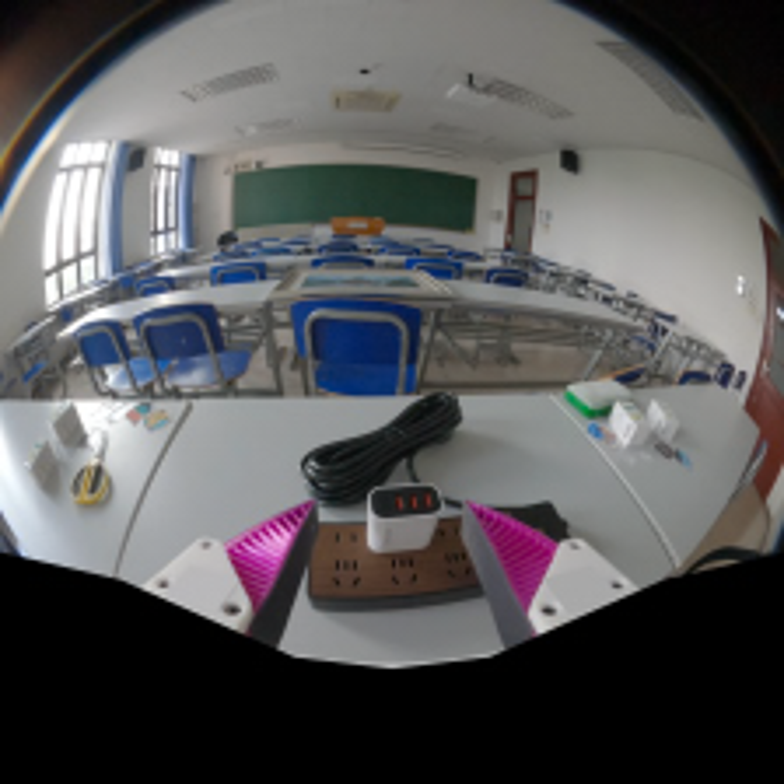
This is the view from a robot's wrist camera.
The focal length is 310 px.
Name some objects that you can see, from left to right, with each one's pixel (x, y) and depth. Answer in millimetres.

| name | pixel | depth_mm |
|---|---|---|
| blue chair | [159, 285] | 1422 |
| blue chair | [187, 337] | 862 |
| blue curtain | [187, 201] | 4346 |
| blue chair | [253, 271] | 1647 |
| green chalkboard | [306, 194] | 5371 |
| brown power strip | [344, 572] | 193 |
| coiled black cable | [348, 470] | 276 |
| blue chair | [351, 348] | 893 |
| blue chair | [449, 271] | 1838 |
| blue chair | [498, 274] | 1861 |
| black speaker | [568, 159] | 3131 |
| white box | [628, 425] | 376 |

